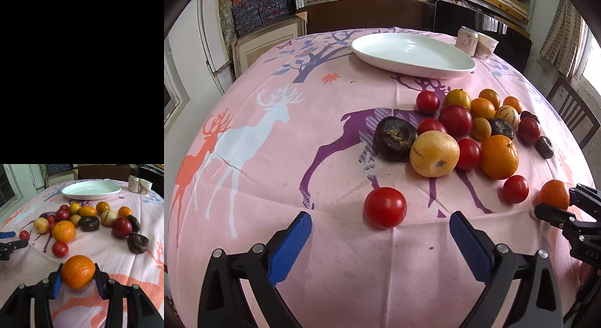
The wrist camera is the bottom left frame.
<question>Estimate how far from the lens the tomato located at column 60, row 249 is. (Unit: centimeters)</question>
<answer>I'd estimate 13.6 centimeters.</answer>
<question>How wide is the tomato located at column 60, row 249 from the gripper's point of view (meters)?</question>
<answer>Around 0.030 meters across.</answer>
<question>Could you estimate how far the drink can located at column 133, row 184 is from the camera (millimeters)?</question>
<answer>Roughly 262 millimeters.</answer>
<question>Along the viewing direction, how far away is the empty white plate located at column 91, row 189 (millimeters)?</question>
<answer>Maybe 340 millimeters.</answer>
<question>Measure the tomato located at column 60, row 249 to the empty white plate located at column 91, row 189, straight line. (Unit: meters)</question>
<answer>Looks like 0.354 meters.</answer>
